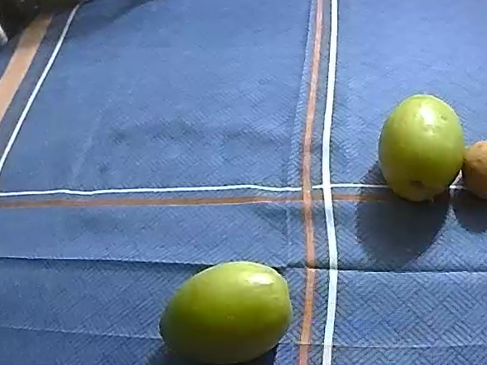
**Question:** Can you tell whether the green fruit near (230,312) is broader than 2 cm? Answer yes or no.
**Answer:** yes

